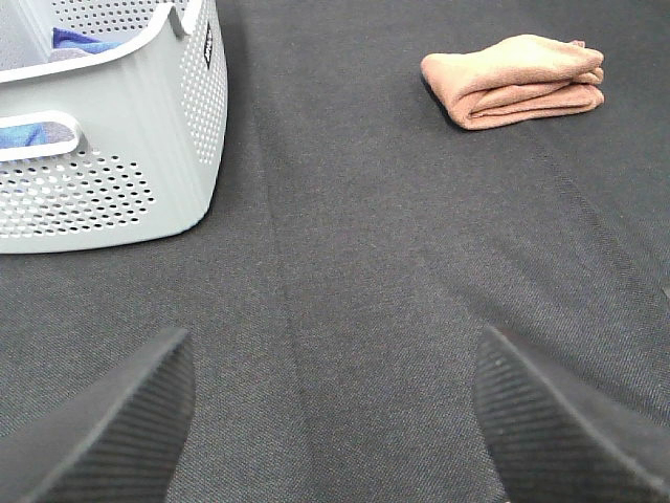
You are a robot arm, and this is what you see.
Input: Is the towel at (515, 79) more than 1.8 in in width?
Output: Yep
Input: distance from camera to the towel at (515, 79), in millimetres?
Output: 519 mm
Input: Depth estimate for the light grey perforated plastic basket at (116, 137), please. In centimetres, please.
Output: 36.7 cm
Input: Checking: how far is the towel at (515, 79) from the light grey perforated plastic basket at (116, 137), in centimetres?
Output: 37.7 cm
